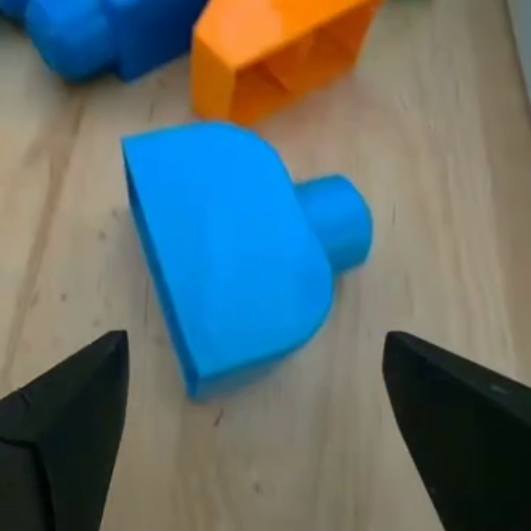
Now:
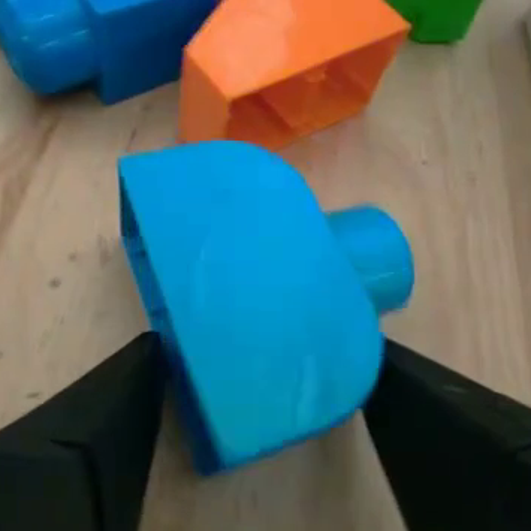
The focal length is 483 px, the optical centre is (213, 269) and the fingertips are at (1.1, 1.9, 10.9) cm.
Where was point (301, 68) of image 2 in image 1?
[293, 36]
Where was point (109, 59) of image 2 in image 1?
[126, 43]
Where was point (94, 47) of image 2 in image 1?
[112, 34]
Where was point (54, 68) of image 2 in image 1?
[79, 57]
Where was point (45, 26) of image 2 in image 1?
[69, 21]
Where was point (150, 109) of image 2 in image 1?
[165, 84]
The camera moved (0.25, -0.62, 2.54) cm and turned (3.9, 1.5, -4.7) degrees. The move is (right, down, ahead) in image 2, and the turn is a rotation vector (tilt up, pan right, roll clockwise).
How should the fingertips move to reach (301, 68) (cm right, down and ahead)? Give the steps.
Match in image 1: (293, 36)
Lens distortion: small
With the camera's turn undone = (293, 36) rotated by (-3.9, -1.5, 4.7) degrees = (295, 83)
Parallax in y = 83 − 68 = 15 px
Pixels from centre = 83 − 269 = -186 px
Depth = (focal length × move down − pixels from centre × move ahead) / parallax = (483 × (-0.62) − (-186) × 2.54) / 15 = (-299.46 − (-472.44)) / 15 = 172.98 / 15 = 11.5 cm
Right of the camera = (x − centre x) × depth / focal length = (301 − 213) × 11.5 / 483 = 2.1 cm
Down from the camera = (y − centre y) × depth / focal length = (68 − 269) × 11.5 / 483 = -4.8 cm
Offset = (right, down, depth) − fingertips = (2.1, -4.8, 11.5) − (1.1, 1.9, 10.9) = (1.0, -6.7, 0.6) cm
Between the fingers? no
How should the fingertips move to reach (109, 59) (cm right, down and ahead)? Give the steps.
Match in image 1: (126, 43)
Lens distortion: small
With the camera's turn undone = (126, 43) rotated by (-3.9, -1.5, 4.7) degrees = (133, 74)
Parallax in x = 133 − 109 = 24 px
Pixels from centre = 133 − 213 = -80 px
Depth = (focal length × move right − pixels from centre × move ahead) / parallax = (483 × 0.25 − (-80) × 2.54) / 24 = (120.75 − (-203.2)) / 24 = 323.95 / 24 = 13.5 cm
Right of the camera = (x − centre x) × depth / focal length = (109 − 213) × 13.5 / 483 = -2.9 cm
Down from the camera = (y − centre y) × depth / focal length = (59 − 269) × 13.5 / 483 = -5.9 cm
Offset = (right, down, depth) − fingertips = (-2.9, -5.9, 13.5) − (1.1, 1.9, 10.9) = (-4.0, -7.8, 2.6) cm
Between the fingers? no
